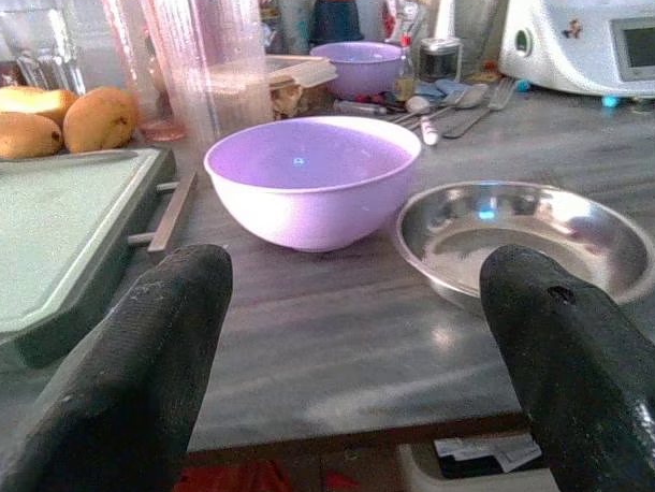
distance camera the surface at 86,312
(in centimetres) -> It's roughly 23.6 cm from the lens.
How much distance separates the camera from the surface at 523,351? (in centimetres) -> Depth: 8.2 cm.
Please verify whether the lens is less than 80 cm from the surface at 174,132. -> Yes.
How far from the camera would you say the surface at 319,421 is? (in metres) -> Looks like 0.190 m.
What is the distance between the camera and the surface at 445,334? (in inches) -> I'd estimate 8.7 in.
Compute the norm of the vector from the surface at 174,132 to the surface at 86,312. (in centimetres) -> Approximately 34.6 cm.
